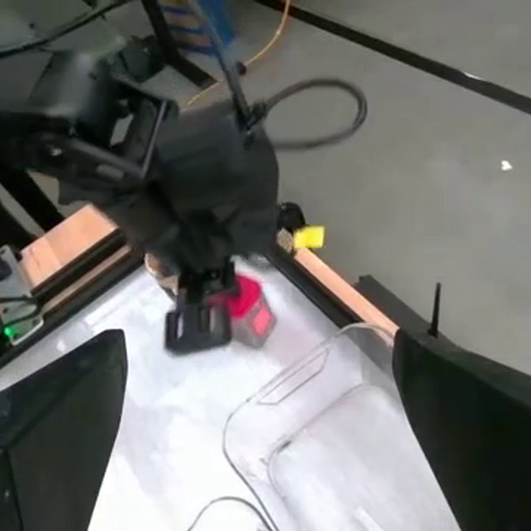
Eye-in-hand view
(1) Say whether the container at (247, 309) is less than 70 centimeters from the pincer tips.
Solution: Yes.
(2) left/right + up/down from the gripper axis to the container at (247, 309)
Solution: Right 2.1 centimeters, down 16.1 centimeters.
